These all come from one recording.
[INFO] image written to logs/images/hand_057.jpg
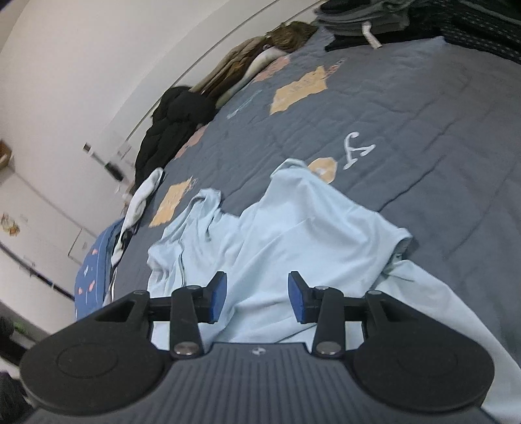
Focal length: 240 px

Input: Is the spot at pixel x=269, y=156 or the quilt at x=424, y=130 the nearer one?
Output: The quilt at x=424, y=130.
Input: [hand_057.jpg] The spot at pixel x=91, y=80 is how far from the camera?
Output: Roughly 124.4 cm.
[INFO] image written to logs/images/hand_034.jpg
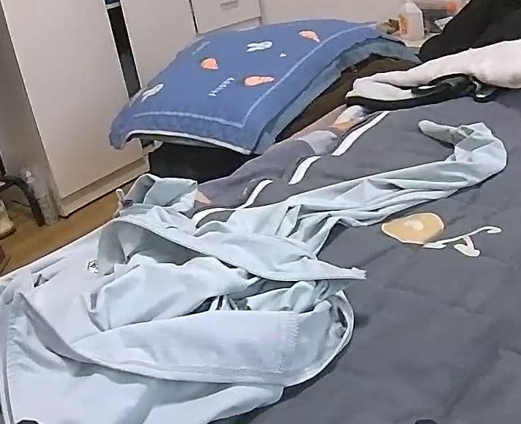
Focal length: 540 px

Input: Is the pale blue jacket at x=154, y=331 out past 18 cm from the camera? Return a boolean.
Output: True
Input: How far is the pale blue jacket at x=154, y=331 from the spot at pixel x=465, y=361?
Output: Roughly 19.9 cm.
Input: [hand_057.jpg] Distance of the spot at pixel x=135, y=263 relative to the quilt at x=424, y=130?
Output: Roughly 76.2 cm.
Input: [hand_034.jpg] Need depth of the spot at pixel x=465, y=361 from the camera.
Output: Roughly 32.6 cm.
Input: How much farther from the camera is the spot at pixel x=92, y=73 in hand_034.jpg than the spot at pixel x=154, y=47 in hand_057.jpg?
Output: 60.1 cm.
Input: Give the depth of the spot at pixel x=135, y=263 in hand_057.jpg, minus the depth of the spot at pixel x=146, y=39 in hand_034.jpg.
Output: -126.3 cm.
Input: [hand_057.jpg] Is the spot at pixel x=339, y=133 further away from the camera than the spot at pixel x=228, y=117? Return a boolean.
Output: False
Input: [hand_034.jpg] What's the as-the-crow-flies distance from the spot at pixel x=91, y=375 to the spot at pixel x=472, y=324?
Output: Roughly 25.5 cm.
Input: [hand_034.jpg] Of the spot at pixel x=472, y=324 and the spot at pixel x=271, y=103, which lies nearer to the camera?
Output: The spot at pixel x=472, y=324.
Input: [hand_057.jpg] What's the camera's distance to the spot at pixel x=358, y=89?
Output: Roughly 39.6 cm.
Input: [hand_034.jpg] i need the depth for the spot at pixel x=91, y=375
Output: Roughly 30.1 cm.
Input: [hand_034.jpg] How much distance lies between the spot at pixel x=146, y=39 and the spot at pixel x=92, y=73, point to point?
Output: Roughly 25.1 cm.
